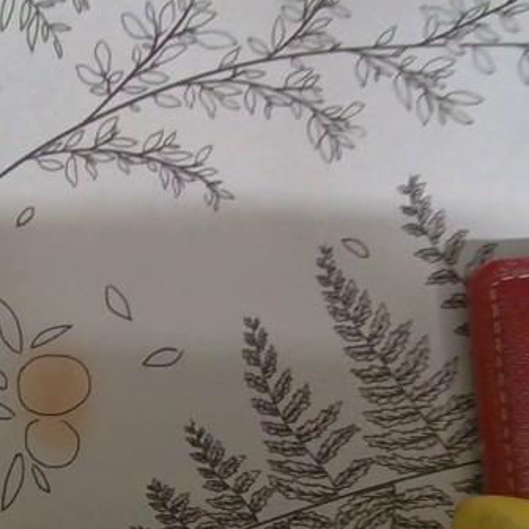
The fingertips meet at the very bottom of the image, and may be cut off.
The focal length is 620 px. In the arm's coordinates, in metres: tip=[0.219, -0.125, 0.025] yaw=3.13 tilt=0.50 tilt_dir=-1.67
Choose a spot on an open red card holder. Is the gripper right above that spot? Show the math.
Open red card holder: at (521, 375)
Going straight down, the gripper lands at: (189, 496)
Error right in the picture ≈ 0.057 m
Error up in the picture ≈ 0.020 m
Picture right, in the arm's axes = (cos(yaw), sin(yaw)) = (cos(3.13), sin(3.13)) = (-1.000, 0.012)
Picture up, in the arm's axes = (-sin(yaw), cos(yaw)) = (-0.012, -1.000)
Move = error right × picture right + error up × picture up = 0.057 × (-1.000, 0.012) + 0.020 × (-0.012, -1.000) = (-0.057, -0.019) m
New position = tip + move = (0.219, -0.125) + (-0.057, -0.019) = (0.162, -0.144) m
Length of the move = √((-0.057)² + (-0.019)²) = 0.060 m
Lined up (within 0.02 m)? 0.060 ≥ 0.02, so no
